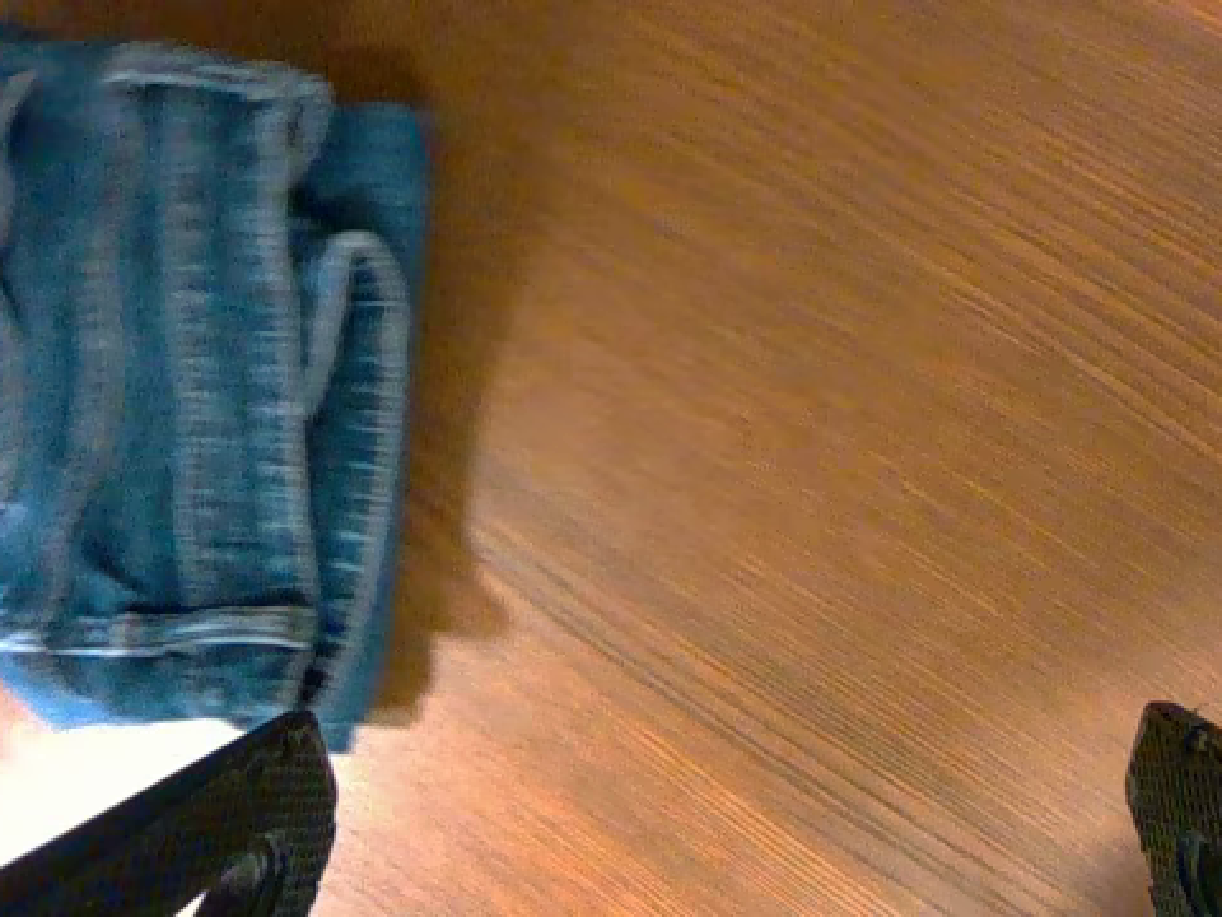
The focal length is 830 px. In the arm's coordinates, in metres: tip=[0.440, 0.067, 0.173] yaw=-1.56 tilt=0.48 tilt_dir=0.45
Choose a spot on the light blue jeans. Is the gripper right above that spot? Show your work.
Light blue jeans: pixel (171, 212)
Spot straight below the gripper: (855, 551)
Error right in the picture ≈ -0.206 m
Error up in the picture ≈ 0.106 m
Picture right, in the arm's axes = (cos(yaw), sin(yaw)) = (cos(-1.56), sin(-1.56)) = (0.011, -1.000)
Picture up, in the arm's axes = (-sin(yaw), cos(yaw)) = (1.000, 0.011)
Move = error right · picture right + error up · picture up = -0.206 · (0.011, -1.000) + 0.106 · (1.000, 0.011) = (0.104, 0.207) m
Goal = tip + move = (0.440, 0.067) + (0.104, 0.207) = (0.544, 0.274) m
Length of the move = √(0.104² + 0.207²) = 0.232 m
Lined up (within 0.02 m)? 0.232 ≥ 0.02, so no
